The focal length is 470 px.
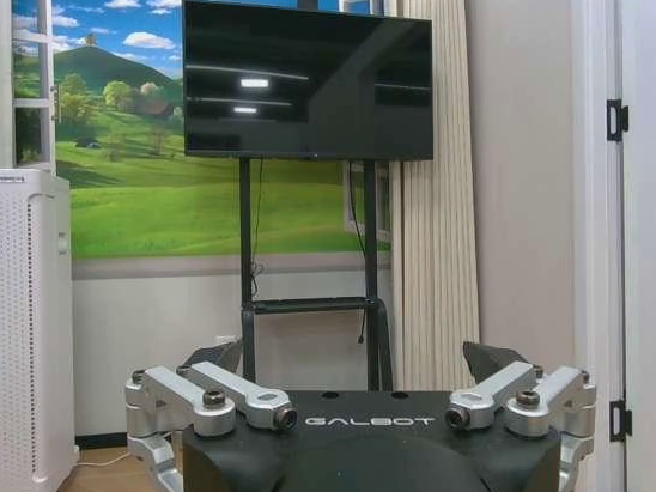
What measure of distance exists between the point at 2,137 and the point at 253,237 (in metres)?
0.995

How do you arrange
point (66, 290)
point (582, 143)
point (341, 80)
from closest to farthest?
point (582, 143), point (66, 290), point (341, 80)

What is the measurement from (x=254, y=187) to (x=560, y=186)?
1176mm

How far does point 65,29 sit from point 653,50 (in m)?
2.095

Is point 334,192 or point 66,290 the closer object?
point 66,290

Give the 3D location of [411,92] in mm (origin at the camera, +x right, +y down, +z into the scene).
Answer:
(331, -610, 1853)

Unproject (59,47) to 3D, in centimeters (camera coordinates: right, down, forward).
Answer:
(-106.9, -79.2, 184.5)

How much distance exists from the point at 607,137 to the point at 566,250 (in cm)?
36.9

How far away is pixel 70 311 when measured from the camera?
1638mm

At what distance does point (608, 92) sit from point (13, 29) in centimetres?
215.4

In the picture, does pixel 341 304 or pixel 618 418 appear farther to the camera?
pixel 341 304

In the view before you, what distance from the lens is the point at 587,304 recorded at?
1406 millimetres

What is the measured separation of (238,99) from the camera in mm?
1716

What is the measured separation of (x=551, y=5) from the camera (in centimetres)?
153.0

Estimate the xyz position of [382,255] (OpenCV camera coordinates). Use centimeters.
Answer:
(24.3, 4.3, 209.4)

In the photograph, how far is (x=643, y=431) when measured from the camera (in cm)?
139.7

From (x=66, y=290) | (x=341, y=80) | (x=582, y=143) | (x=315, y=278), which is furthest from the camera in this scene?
(x=315, y=278)

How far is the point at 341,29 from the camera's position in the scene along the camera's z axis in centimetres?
178.9

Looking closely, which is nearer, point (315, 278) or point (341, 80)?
point (341, 80)

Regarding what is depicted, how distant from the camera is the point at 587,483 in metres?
1.386

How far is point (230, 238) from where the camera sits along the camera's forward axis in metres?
1.984

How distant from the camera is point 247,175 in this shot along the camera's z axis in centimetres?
184.8

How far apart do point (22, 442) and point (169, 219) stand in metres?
0.923
